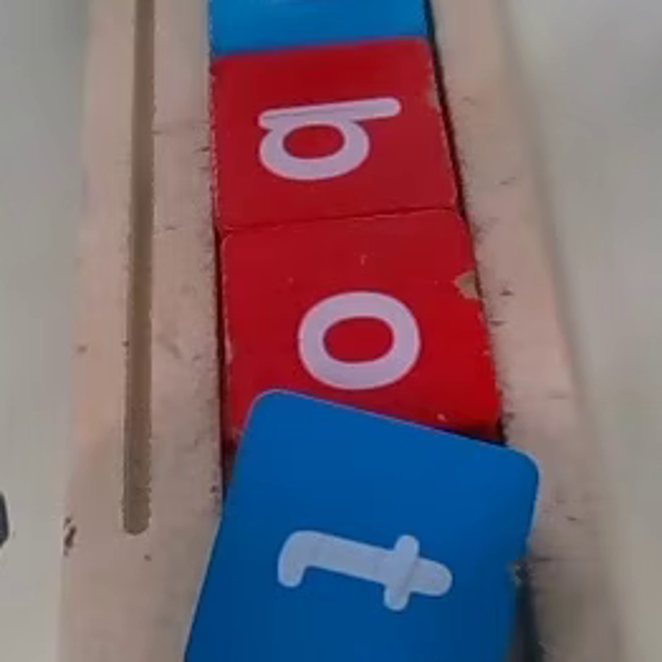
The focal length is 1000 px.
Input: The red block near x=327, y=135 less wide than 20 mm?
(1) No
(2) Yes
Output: 1
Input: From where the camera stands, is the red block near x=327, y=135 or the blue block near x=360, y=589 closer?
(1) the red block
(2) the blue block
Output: 2
